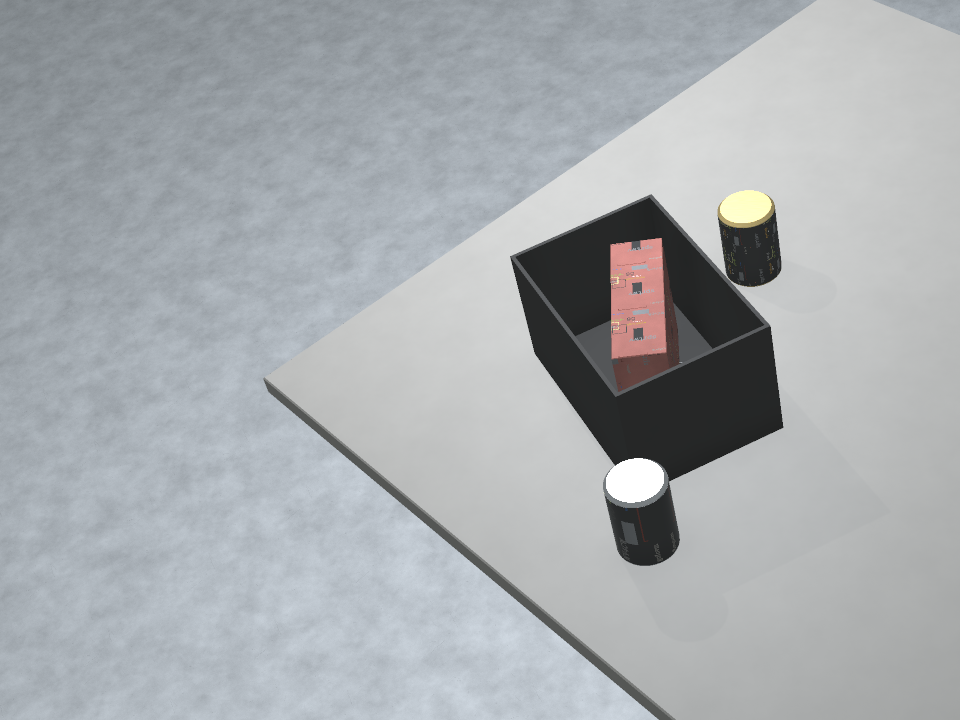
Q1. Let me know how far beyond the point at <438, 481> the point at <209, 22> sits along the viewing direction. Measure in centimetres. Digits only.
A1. 257

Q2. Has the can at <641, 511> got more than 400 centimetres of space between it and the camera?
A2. No.

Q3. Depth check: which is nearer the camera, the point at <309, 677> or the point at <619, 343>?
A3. point at <619, 343>

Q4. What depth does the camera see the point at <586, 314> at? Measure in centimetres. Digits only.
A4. 230

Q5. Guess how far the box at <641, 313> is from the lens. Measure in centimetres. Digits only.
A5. 208

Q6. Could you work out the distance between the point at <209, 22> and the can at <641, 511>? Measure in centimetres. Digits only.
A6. 314

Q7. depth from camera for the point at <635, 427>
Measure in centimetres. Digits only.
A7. 202

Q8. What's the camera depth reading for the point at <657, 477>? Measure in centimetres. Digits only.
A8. 196

